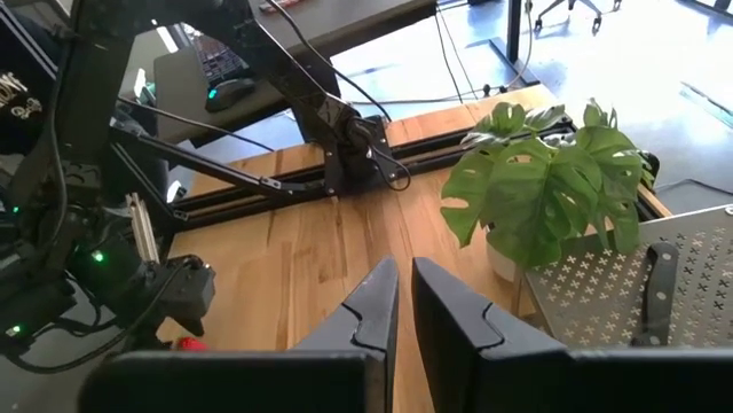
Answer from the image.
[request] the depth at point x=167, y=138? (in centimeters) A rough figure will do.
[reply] 83 cm
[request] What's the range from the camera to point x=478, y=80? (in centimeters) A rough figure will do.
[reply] 243 cm
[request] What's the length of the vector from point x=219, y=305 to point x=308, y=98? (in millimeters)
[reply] 328 mm
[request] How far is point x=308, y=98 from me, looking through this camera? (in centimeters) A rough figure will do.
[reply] 52 cm
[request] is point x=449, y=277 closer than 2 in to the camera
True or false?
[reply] false
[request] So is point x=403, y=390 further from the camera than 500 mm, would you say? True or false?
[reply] false
